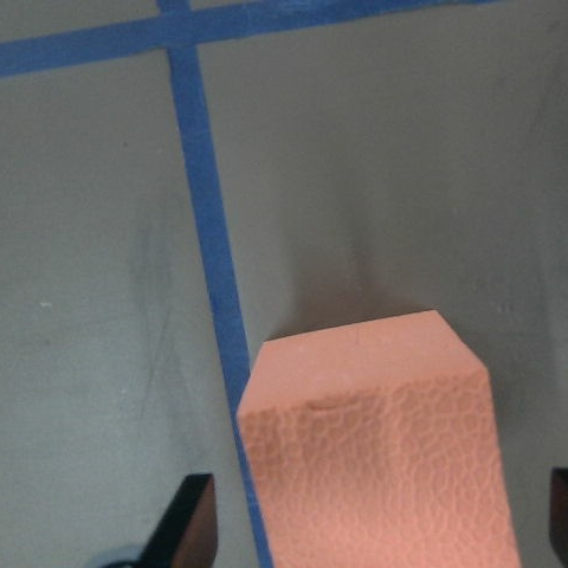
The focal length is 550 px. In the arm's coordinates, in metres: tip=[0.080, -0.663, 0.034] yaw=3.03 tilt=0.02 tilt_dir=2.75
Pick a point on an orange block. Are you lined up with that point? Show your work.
Orange block: pixel (368, 428)
Going straight down, the gripper lands at: (379, 483)
Error right in the image: about -0.004 m
Error up in the image: about 0.028 m
Image right, in the arm's axes = (cos(yaw), sin(yaw)) = (cos(3.03), sin(3.03)) = (-0.994, 0.111)
Image up, in the arm's axes = (-sin(yaw), cos(yaw)) = (-0.111, -0.994)
Move = error right * image right + error up * image up = -0.004 * (-0.994, 0.111) + 0.028 * (-0.111, -0.994) = (0.001, -0.028) m
Goal = tip + move = (0.080, -0.663) + (0.001, -0.028) = (0.081, -0.691) m
Length of the move = sqrt(0.001^2 + (-0.028)^2) = 0.028 m
Lined up (within 0.02 m)? 0.028 >= 0.02, so no
